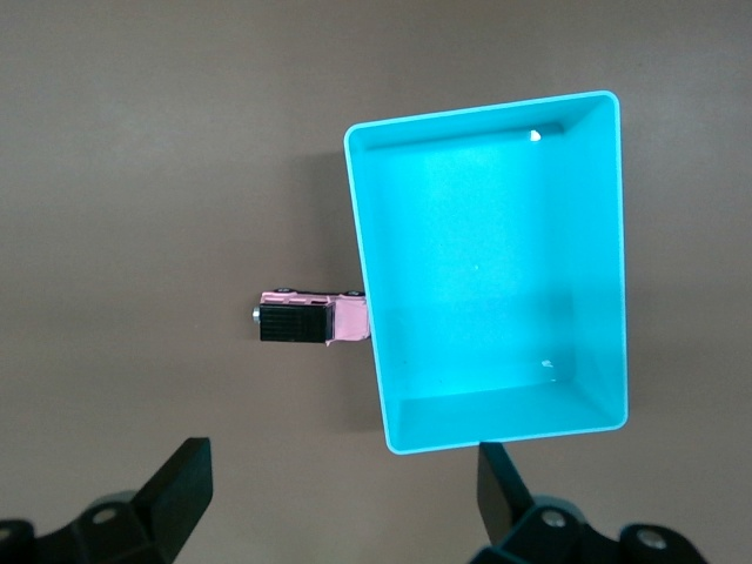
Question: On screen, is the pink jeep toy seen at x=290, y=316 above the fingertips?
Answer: Yes.

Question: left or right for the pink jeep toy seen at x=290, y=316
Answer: The answer is left.

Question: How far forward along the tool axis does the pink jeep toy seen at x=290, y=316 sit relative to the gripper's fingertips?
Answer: 12.6in or so.

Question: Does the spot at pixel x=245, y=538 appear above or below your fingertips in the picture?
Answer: In the picture, the spot at pixel x=245, y=538 is below the fingertips.

